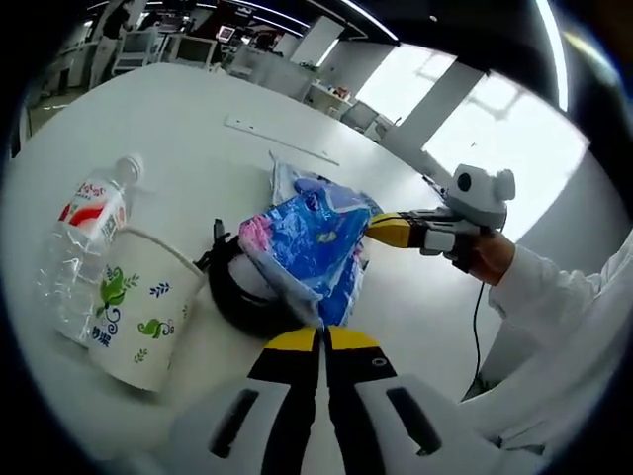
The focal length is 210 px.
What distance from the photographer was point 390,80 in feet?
9.972

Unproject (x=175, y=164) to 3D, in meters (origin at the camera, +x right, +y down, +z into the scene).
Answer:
(-0.192, -0.092, 0.211)

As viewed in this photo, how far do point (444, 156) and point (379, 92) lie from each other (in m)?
2.098

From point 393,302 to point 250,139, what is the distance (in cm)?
37.7

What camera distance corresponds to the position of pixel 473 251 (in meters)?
0.215

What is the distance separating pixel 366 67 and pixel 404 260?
5.073m

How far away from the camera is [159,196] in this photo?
0.173 m

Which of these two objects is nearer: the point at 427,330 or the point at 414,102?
the point at 427,330

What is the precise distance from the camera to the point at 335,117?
2798 mm

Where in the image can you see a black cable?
(475,332)

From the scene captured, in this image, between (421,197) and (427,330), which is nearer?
(427,330)

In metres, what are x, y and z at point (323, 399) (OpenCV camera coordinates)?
(0.001, 0.140, 0.138)

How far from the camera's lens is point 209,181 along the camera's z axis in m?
0.229

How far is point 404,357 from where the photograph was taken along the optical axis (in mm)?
214

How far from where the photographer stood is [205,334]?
12.7 centimetres

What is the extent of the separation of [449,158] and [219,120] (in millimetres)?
2688

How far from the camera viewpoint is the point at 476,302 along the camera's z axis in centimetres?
47.4

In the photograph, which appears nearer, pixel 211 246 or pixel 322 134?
pixel 211 246
